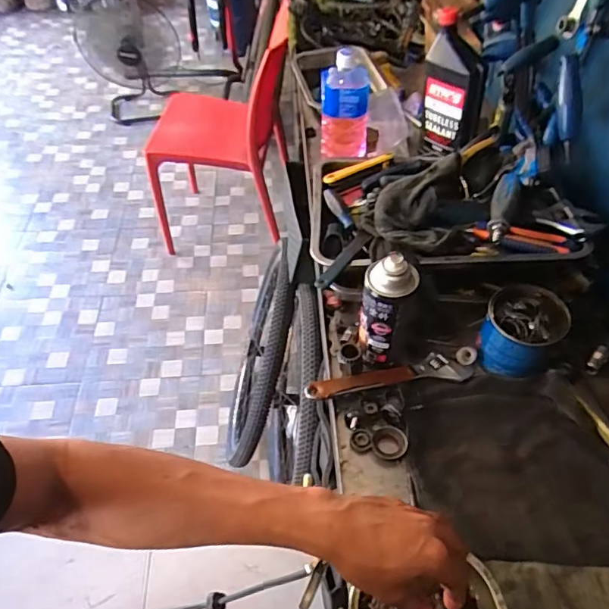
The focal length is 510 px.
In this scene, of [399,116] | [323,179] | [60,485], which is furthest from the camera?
[399,116]

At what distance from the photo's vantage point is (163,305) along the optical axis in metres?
1.97

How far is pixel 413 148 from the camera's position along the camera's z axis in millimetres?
1052

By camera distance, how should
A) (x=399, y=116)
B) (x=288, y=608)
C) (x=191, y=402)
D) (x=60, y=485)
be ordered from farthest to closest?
(x=191, y=402) > (x=288, y=608) > (x=399, y=116) > (x=60, y=485)

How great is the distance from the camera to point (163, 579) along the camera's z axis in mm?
1310

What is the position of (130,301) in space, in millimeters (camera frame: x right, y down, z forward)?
(-670, -3, 1988)

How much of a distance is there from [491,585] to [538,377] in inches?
11.28

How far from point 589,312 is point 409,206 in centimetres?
32.5

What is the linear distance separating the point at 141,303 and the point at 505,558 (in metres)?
1.72

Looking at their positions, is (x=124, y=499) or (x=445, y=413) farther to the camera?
(x=445, y=413)

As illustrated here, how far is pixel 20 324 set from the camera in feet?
6.27

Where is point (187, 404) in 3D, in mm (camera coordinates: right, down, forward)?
(-396, 344, 1705)

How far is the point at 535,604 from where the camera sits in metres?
0.49

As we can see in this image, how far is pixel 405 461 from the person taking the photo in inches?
23.99

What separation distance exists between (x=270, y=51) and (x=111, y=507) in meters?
1.45

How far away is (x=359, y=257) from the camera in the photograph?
714mm

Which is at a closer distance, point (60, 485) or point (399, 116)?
point (60, 485)

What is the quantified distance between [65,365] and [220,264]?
692 millimetres

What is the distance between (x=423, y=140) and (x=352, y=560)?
871 millimetres

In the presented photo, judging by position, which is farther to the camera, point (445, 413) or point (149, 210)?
point (149, 210)

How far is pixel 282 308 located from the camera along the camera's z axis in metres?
1.25

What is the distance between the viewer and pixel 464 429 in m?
0.63

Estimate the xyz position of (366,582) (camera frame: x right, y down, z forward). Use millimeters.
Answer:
(49, 219, 380)
